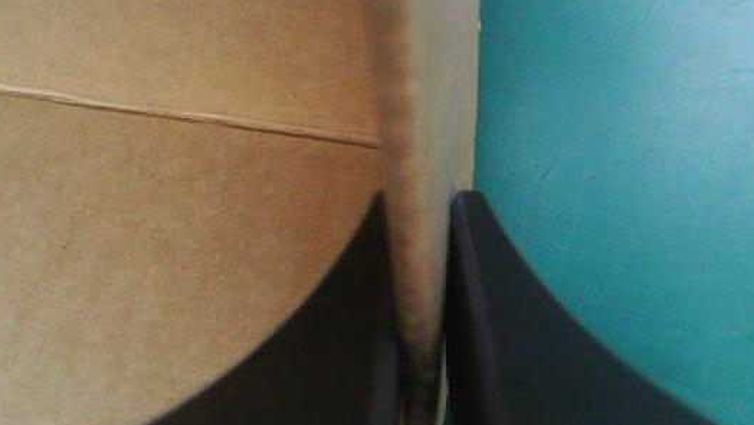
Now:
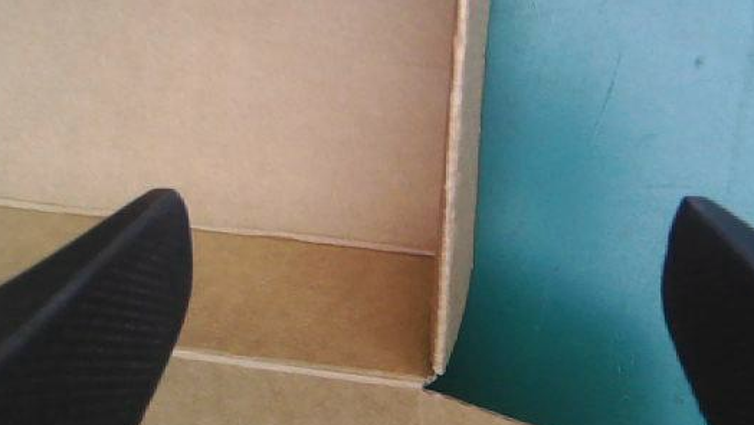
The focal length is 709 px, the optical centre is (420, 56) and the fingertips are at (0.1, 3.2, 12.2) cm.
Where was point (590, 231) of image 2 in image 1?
[645, 130]
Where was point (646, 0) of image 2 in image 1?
out of view
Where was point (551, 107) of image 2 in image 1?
out of view
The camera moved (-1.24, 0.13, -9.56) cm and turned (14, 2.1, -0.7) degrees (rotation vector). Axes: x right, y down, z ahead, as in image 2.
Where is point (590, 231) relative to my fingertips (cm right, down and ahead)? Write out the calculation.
Same point in image 1: (645, 130)
Lens distortion: small
With the camera's turn undone = (645, 130) rotated by (-14, -2.1, 0.7) degrees = (627, 314)
Parallax in y = 314 - 231 = 83 px
Pixels from centre = 314 - 56 = 258 px
Depth = (focal length * move down - pixels from centre * move ahead) / parallax = (709 * 0.13 - 258 * (-9.56)) / 83 = (92.17 - (-2466.48)) / 83 = 2558.65 / 83 = 30.8 cm
Right of the camera = (x - centre x) * depth / focal length = (590 - 420) * 30.8 / 709 = 7.4 cm
Down from the camera = (y - centre y) * depth / focal length = (231 - 56) * 30.8 / 709 = 7.6 cm
From the fingertips = (right, down, depth) - fingertips = (7.4, 7.6, 30.8) - (0.1, 3.2, 12.2) = (7.3, 4.4, 18.6) cm
Is that point where the fingertips would close? no
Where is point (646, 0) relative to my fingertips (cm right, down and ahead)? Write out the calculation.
Same point in image 1: out of view, so can't triangulate
Estimated depth: about 30.5 cm
Right of the camera = (x - centre x) * depth / focal length = (646 - 420) * 30.5 / 709 = 9.7 cm
Down from the camera = (y - centre y) * depth / focal length = (0 - 56) * 30.5 / 709 = -2.4 cm
From the fingertips = (right, down, depth) - fingertips = (9.7, -2.4, 30.5) - (0.1, 3.2, 12.2) = (9.6, -5.6, 18.3) cm
Is that point where the fingertips would close? no
